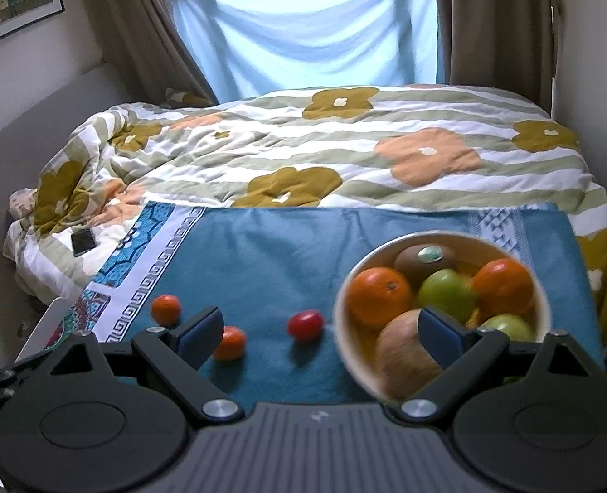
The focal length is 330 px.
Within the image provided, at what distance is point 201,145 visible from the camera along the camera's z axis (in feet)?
3.670

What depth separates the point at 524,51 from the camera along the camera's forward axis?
3.287ft

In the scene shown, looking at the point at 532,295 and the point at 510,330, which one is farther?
the point at 532,295

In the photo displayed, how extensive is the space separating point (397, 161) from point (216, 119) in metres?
0.748

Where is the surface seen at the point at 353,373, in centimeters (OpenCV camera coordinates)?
(3.9, 9.9, 25.0)

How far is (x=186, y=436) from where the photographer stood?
0.166ft

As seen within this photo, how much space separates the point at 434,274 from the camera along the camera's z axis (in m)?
0.281

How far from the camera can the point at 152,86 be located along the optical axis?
160.6cm

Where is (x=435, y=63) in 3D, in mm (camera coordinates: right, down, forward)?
(615, -856, 1334)

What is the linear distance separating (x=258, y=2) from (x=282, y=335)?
158.2cm

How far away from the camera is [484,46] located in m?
1.059

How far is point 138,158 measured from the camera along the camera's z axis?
3.680ft

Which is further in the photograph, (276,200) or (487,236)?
(276,200)

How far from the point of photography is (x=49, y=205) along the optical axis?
924 millimetres

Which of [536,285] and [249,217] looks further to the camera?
[249,217]

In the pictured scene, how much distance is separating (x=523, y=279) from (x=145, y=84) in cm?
194.1

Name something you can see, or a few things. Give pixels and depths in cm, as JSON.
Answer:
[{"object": "cream bowl", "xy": [541, 290], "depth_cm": 25.7}, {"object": "tomato", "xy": [305, 325], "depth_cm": 30.9}]

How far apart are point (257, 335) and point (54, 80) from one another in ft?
5.440
